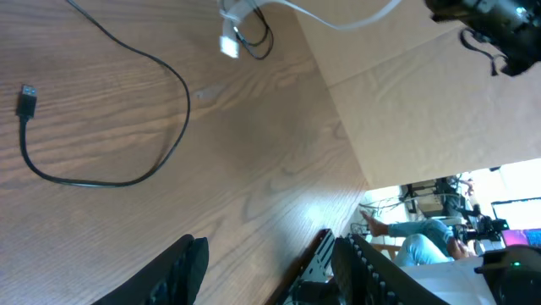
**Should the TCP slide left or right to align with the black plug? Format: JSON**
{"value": "left"}

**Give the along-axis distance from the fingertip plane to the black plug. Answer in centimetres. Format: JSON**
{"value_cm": 26.2}

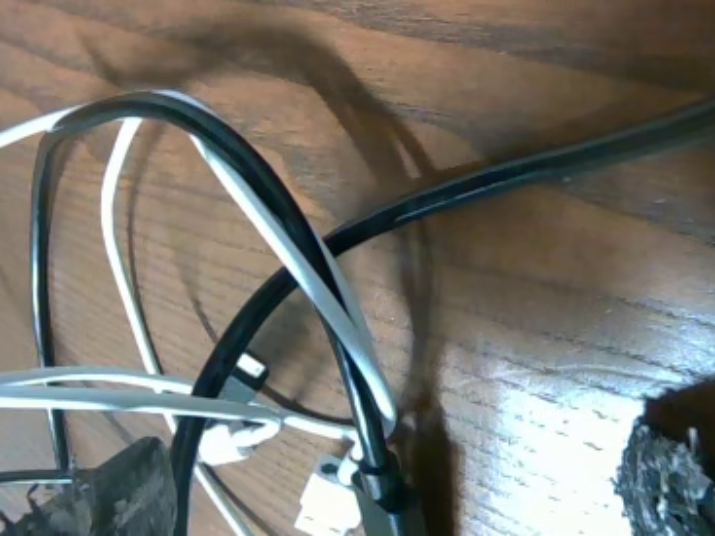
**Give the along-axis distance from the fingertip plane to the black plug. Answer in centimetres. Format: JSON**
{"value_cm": 1.7}

